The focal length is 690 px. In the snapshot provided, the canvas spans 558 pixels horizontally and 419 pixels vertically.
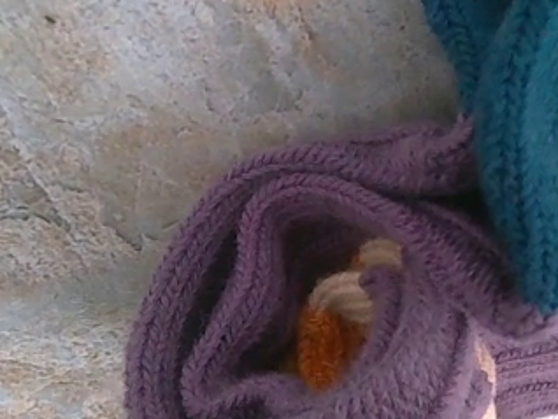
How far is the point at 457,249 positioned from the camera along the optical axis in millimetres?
79

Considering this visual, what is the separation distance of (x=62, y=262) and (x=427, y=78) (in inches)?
2.06

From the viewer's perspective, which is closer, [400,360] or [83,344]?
[400,360]

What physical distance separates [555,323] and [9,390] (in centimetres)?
7.3

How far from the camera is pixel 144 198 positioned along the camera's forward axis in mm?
87

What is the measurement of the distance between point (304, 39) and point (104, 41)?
23mm

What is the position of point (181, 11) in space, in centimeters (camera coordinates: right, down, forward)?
(-1.0, -2.1, 7.7)

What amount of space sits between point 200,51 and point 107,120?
0.043 ft

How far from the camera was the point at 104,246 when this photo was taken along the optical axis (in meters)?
0.089

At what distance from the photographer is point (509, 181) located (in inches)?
2.86

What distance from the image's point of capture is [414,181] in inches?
3.18

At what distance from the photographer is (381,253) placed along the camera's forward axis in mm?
86

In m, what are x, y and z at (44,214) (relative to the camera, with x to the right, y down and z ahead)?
(-0.028, 0.001, 0.085)

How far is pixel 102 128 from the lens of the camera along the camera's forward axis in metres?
0.081

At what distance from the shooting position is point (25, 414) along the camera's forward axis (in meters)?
0.100

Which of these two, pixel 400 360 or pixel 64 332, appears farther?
pixel 64 332

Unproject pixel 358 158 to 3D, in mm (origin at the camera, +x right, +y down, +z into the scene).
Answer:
(10, -6, 84)

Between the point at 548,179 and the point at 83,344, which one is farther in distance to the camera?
the point at 83,344

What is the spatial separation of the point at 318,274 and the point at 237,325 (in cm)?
1.4

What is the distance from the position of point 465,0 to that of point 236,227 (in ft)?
0.128

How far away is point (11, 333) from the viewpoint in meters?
0.092
